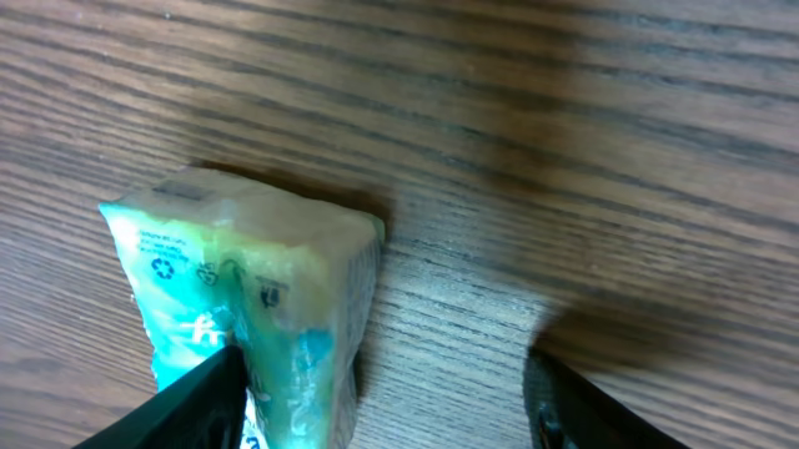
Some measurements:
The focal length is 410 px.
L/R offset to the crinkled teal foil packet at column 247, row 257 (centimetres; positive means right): -2.6
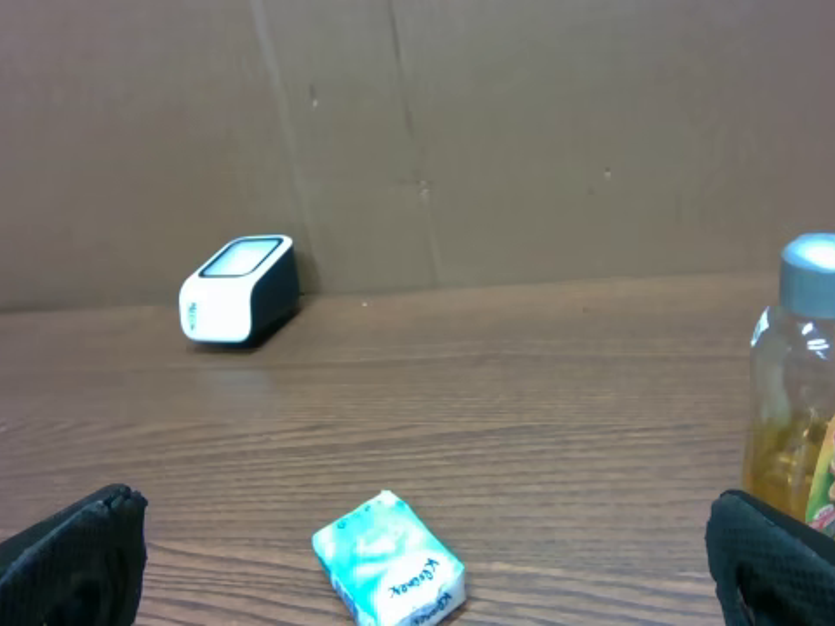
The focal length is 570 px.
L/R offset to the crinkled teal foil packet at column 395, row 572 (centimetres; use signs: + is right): -2.1
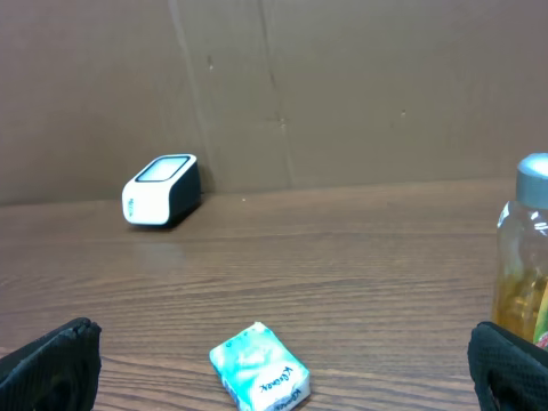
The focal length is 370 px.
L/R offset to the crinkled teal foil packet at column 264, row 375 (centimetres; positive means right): -2.2
